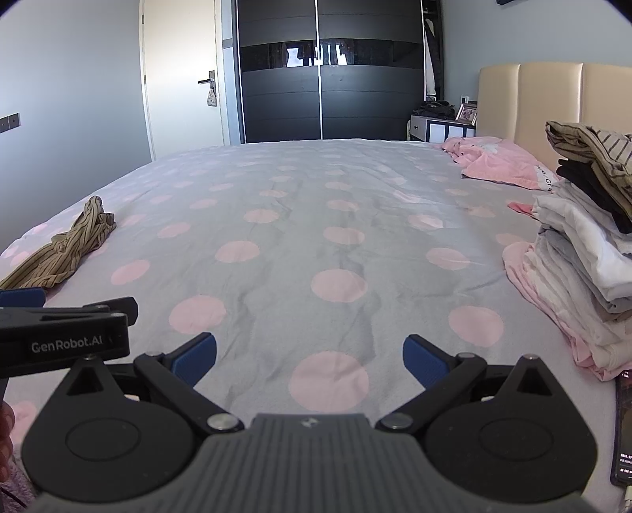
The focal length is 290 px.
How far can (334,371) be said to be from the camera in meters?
0.255

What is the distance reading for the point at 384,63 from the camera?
199.7cm

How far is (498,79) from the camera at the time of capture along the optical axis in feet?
3.538

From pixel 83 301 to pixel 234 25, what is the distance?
2629 millimetres

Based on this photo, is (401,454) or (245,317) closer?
(401,454)

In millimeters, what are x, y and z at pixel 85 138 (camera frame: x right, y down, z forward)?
(-1678, -943, 1587)

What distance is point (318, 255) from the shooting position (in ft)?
1.431

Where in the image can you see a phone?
(624, 429)

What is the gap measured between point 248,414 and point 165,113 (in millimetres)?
2906

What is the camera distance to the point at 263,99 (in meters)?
2.256

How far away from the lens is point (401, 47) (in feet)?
6.223

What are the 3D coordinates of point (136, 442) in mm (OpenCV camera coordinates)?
(-35, 36, 43)

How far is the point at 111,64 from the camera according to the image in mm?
1623

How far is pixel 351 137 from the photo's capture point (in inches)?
92.24

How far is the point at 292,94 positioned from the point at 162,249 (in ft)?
7.380

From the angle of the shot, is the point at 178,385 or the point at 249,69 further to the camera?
the point at 249,69

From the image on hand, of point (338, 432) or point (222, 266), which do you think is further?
point (222, 266)

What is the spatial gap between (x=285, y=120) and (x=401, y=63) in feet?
3.715
